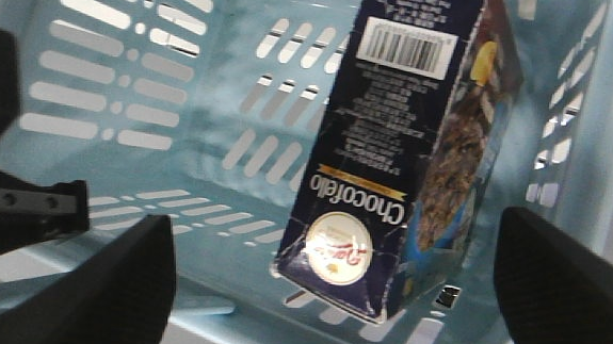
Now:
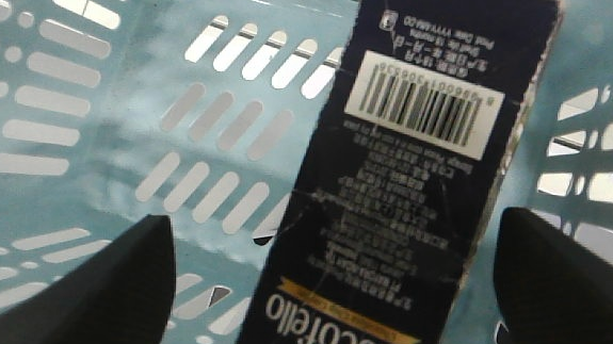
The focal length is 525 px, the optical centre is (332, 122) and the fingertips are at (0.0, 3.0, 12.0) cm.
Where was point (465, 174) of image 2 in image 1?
[433, 89]
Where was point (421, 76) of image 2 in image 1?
[405, 29]
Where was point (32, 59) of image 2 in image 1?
[145, 58]
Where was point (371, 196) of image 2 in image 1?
[374, 108]
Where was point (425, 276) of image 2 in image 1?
[409, 154]
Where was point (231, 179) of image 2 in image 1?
[295, 148]
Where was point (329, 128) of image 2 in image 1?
[347, 68]
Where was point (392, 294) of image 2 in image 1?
[387, 166]
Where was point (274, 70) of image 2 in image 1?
[326, 59]
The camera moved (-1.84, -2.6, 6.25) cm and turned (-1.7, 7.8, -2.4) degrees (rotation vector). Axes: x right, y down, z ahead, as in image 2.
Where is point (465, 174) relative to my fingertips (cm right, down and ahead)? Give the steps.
Same point in image 1: (433, 89)
Lens distortion: small
Corrected for the turn = (433, 89) rotated by (1.7, -7.8, 2.4) degrees = (362, 77)
Shift in x = 362 − 465 = -103 px
Pixels from centre = 362 − 332 = 30 px
Depth = (focal length × move right − pixels from centre × move ahead) ÷ shift = (525 × (-1.84) − 30 × 6.25) ÷ (-103) = (-966 − 187.5) ÷ (-103) = -1153.5 ÷ (-103) = 11.2 cm
Right of the camera = (x − centre x) × depth ÷ focal length = (465 − 332) × 11.2 ÷ 525 = 2.8 cm
Down from the camera = (y − centre y) × depth ÷ focal length = (174 − 122) × 11.2 ÷ 525 = 1.1 cm
From the fingertips = (right, down, depth) − fingertips = (2.8, 1.1, 11.2) − (0.0, 3.0, 12.0) = (2.8, -1.9, -0.8) cm
Between the fingers? no
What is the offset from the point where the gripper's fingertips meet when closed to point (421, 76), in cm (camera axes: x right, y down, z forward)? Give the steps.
Same point in image 1: (405, 29)
Lens distortion: small
Corrected for the turn = (405, 29) rotated by (1.7, -7.8, 2.4) degrees = (337, 15)
Shift in x = 337 − 421 = -84 px
Pixels from centre = 337 − 332 = 5 px
Depth = (focal length × move right − pixels from centre × move ahead) ÷ shift = (525 × (-1.84) − 5 × 6.25) ÷ (-84) = (-966 − 31.25) ÷ (-84) = -997.25 ÷ (-84) = 11.9 cm
Right of the camera = (x − centre x) × depth ÷ focal length = (421 − 332) × 11.9 ÷ 525 = 2.0 cm
Down from the camera = (y − centre y) × depth ÷ focal length = (76 − 122) × 11.9 ÷ 525 = -1.0 cm
From the fingertips = (right, down, depth) − fingertips = (2.0, -1.0, 11.9) − (0.0, 3.0, 12.0) = (2.0, -4.0, -0.1) cm
Between the fingers? no
